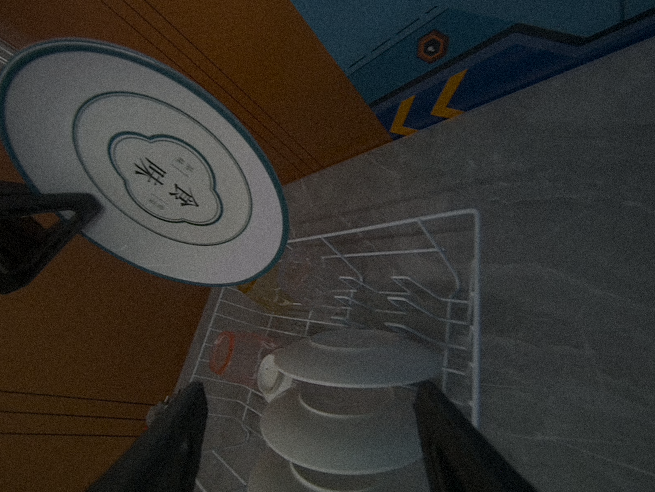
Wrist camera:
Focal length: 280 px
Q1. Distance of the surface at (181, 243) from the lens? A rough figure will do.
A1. 22 cm

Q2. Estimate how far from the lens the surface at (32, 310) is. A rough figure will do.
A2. 60 cm

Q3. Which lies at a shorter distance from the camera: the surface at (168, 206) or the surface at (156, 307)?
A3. the surface at (168, 206)

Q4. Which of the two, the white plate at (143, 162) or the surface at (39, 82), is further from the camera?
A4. the white plate at (143, 162)

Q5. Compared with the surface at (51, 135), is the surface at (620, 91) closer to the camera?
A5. no

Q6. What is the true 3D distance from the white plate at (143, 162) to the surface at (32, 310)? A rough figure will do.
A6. 72 cm

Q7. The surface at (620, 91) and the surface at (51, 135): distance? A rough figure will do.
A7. 53 cm

